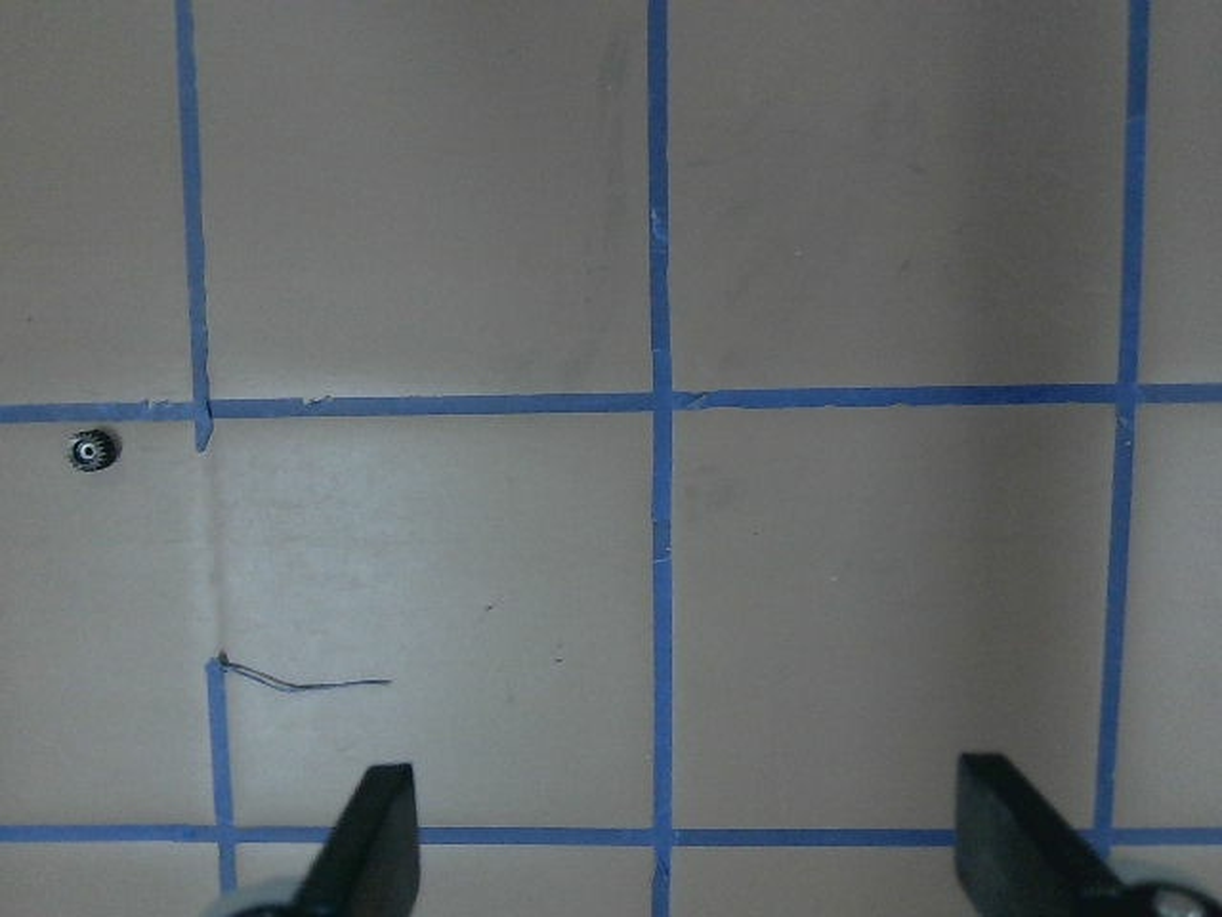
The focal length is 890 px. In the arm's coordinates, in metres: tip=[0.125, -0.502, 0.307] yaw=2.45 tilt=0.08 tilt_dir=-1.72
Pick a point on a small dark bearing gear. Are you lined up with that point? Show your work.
Small dark bearing gear: at (96, 447)
Spot straight below the gripper: (664, 541)
Gap right in the image ≈ -0.302 m
Gap up in the image ≈ 0.056 m
Image right, in the arm's axes = (cos(yaw), sin(yaw)) = (cos(2.45), sin(2.45)) = (-0.770, 0.638)
Image up, in the arm's axes = (-sin(yaw), cos(yaw)) = (-0.638, -0.770)
Move = gap right * image right + gap up * image up = -0.302 * (-0.770, 0.638) + 0.056 * (-0.638, -0.770) = (0.197, -0.236) m
Target = tip + move = (0.125, -0.502) + (0.197, -0.236) = (0.322, -0.738) m
Distance to move = sqrt(0.197^2 + (-0.236)^2) = 0.307 m
Lined up (within 0.02 m)? 0.307 >= 0.02, so no
